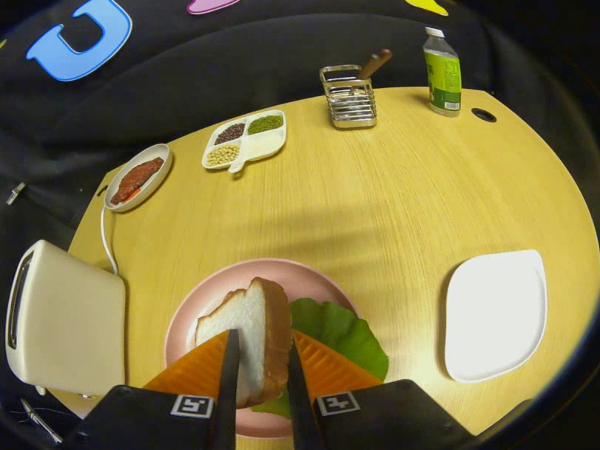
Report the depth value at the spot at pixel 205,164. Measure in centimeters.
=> approx. 39.7 centimeters
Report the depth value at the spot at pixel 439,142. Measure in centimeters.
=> approx. 31.1 centimeters
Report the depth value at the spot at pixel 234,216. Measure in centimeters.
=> approx. 31.9 centimeters
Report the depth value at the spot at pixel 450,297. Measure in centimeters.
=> approx. 18.5 centimeters
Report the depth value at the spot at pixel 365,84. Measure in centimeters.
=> approx. 29.5 centimeters
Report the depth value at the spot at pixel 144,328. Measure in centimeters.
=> approx. 24.0 centimeters
